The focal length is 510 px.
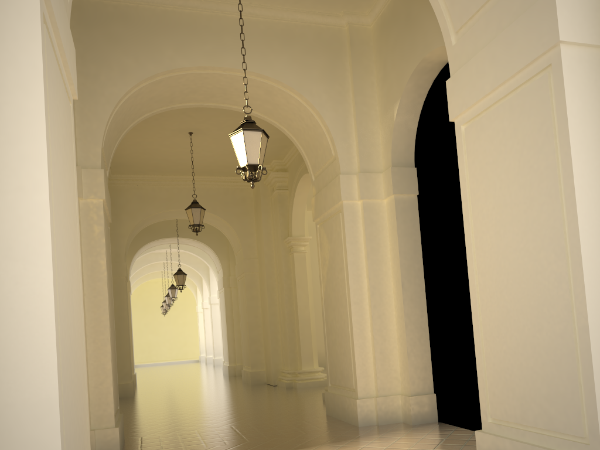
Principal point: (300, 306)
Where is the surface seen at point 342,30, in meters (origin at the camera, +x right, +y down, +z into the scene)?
(0.70, -4.53, 8.42)

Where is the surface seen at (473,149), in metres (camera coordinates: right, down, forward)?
(1.68, -1.53, 4.98)

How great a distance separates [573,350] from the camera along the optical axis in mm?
3945

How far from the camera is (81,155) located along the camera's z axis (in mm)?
7119

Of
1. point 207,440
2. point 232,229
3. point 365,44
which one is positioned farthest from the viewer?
point 232,229

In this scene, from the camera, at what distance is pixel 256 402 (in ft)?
38.6

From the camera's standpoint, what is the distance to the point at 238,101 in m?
8.90

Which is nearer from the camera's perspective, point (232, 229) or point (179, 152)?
point (179, 152)

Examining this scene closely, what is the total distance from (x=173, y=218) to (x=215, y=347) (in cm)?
1331

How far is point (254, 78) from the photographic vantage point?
8.12 m

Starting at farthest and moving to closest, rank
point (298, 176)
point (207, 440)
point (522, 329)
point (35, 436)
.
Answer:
point (298, 176) → point (207, 440) → point (522, 329) → point (35, 436)

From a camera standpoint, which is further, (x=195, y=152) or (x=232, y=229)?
(x=232, y=229)

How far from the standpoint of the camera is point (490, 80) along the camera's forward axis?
4640mm

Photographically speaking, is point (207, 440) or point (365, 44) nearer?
point (207, 440)

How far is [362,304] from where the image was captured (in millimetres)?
8182

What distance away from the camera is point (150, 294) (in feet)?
135

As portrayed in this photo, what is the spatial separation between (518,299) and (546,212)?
79 cm

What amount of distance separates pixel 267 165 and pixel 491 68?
1122cm

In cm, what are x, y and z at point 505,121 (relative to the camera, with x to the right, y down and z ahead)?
(181, -164, 453)

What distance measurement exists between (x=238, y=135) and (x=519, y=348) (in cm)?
390

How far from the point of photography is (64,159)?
3506 millimetres

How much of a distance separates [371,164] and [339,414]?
4.19m

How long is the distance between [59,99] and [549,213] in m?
3.72
